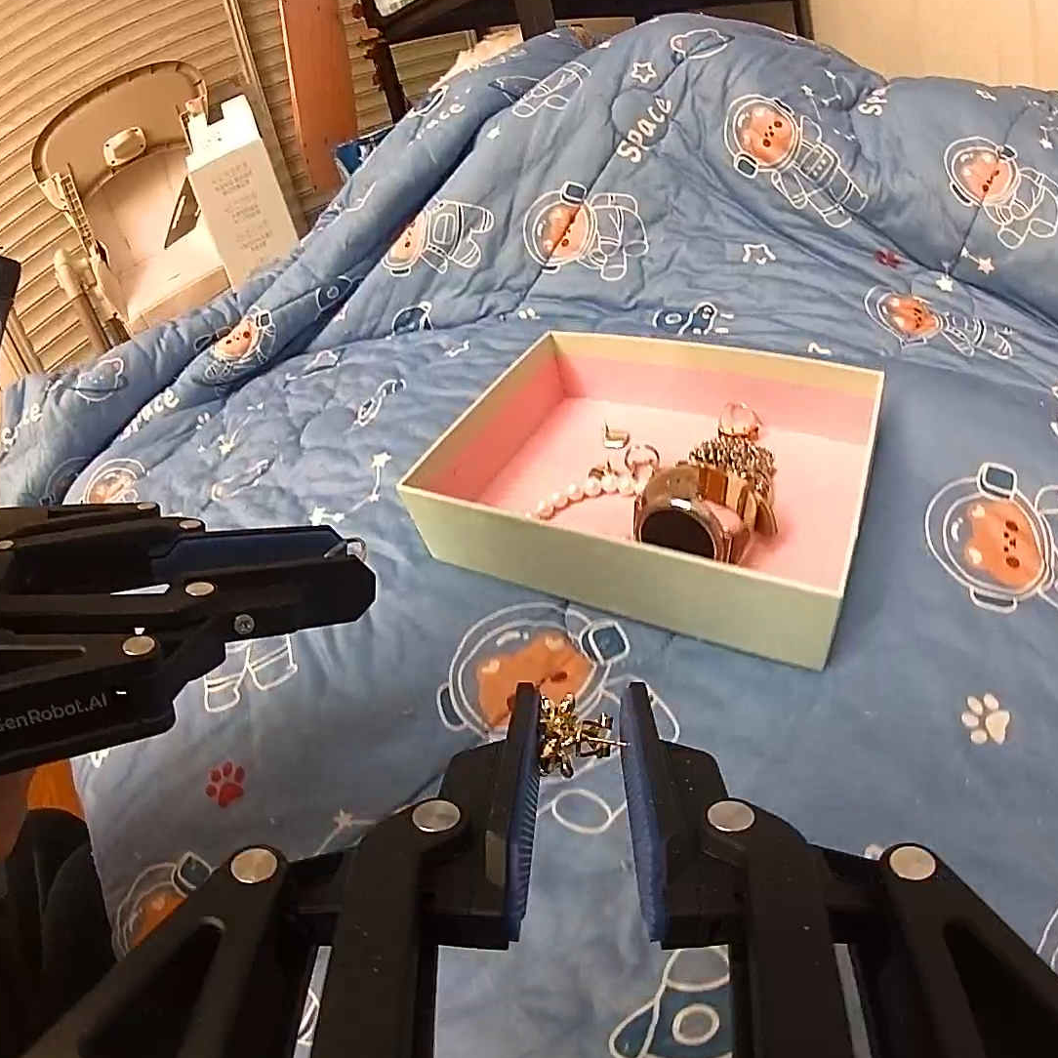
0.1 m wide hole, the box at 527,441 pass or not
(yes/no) no
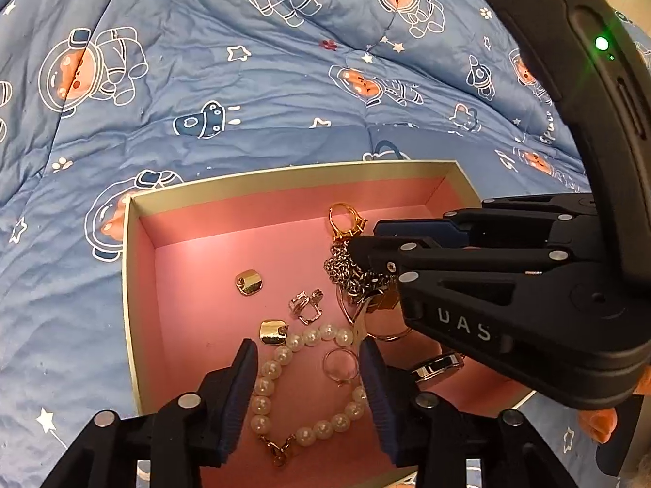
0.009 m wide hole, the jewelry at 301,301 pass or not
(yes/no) no
